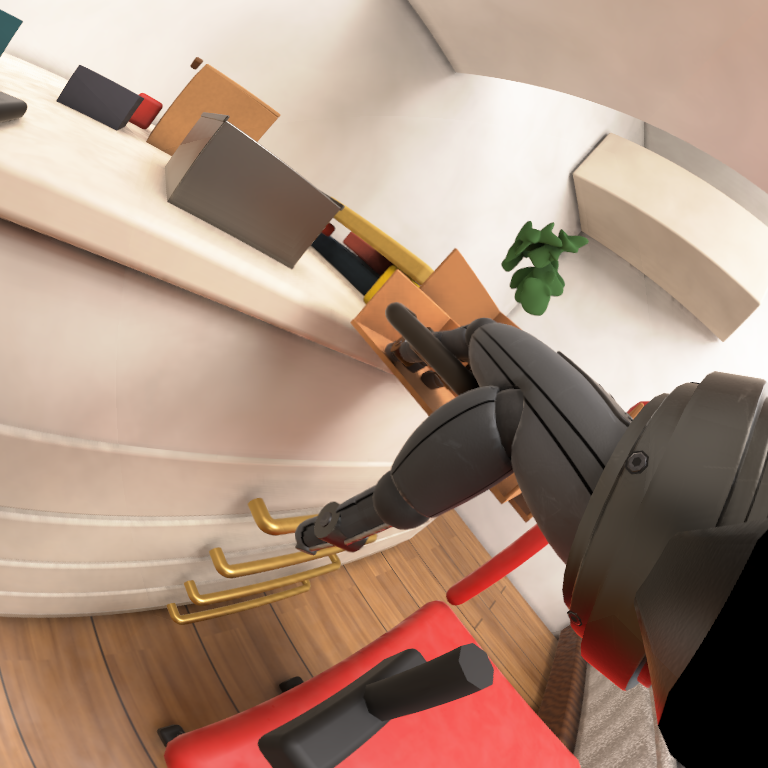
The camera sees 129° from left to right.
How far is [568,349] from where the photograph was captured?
6.198 feet

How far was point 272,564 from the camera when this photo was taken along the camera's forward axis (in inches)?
17.13

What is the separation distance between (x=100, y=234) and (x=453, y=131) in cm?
126.1

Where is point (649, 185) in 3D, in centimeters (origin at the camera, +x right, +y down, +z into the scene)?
(136.5, -102.0, 116.3)

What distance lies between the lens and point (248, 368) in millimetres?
249

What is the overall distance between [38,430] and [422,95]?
4.011 ft

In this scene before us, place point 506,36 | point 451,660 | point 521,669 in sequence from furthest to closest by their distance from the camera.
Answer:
point 521,669 → point 506,36 → point 451,660

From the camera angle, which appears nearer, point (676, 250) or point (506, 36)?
point (506, 36)

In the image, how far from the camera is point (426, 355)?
0.444 feet

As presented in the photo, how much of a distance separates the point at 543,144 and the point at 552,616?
8.506 ft

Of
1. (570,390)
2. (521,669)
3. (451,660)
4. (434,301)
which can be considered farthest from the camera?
(521,669)

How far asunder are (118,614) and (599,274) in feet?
8.815

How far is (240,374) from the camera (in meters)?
0.249

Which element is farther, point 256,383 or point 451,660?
point 256,383

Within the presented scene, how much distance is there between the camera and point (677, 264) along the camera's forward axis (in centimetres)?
123.8

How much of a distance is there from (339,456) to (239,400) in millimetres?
200

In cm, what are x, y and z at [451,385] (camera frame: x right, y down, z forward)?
(2.6, 0.1, 12.8)

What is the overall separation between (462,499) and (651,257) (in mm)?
2129

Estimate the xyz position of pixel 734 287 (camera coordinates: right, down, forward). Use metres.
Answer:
(1.609, -0.443, 0.923)

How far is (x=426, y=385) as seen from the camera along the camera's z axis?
194 millimetres

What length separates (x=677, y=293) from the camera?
1.421 m

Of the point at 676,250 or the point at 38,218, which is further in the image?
the point at 676,250

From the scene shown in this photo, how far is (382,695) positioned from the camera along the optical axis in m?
0.165
